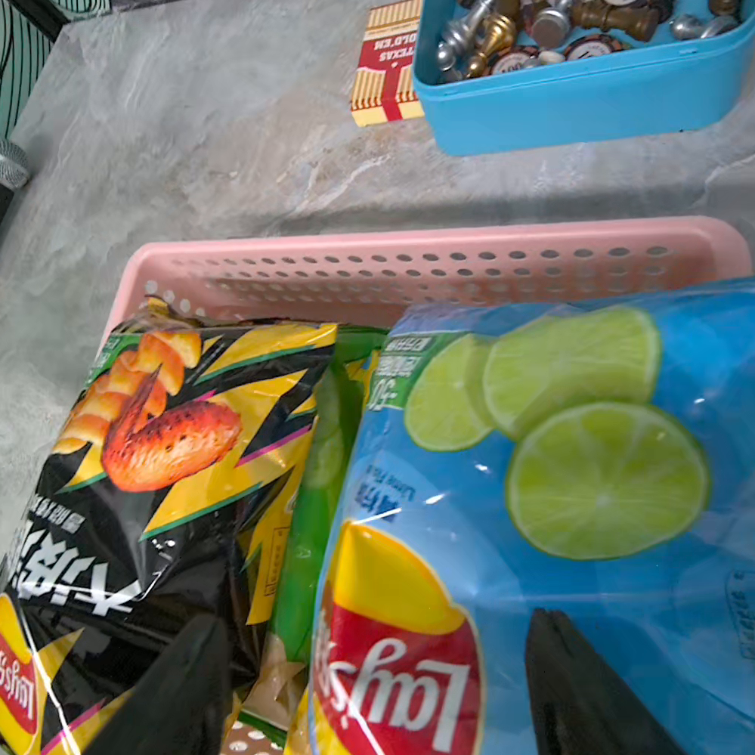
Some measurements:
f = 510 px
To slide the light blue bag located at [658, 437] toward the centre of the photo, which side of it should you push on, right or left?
right
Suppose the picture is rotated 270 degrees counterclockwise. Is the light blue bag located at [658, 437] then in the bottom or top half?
bottom
